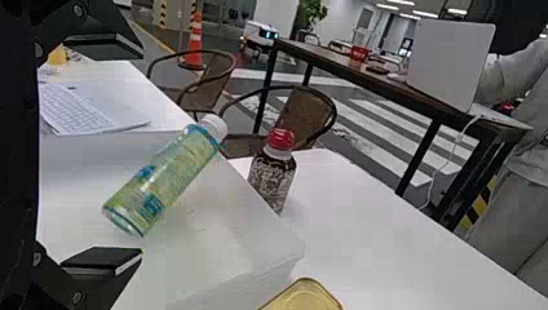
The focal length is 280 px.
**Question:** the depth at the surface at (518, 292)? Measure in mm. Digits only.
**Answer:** 415

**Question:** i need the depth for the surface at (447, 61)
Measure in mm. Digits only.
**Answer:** 860

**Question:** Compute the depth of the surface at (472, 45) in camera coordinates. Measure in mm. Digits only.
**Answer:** 765

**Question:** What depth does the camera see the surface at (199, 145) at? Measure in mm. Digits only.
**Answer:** 355

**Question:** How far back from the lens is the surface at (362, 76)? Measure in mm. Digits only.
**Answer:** 1102

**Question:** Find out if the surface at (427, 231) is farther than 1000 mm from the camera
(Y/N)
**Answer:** N.

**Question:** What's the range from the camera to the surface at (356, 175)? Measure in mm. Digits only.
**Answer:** 630

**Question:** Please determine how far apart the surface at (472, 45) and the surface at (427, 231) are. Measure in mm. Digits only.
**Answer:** 582

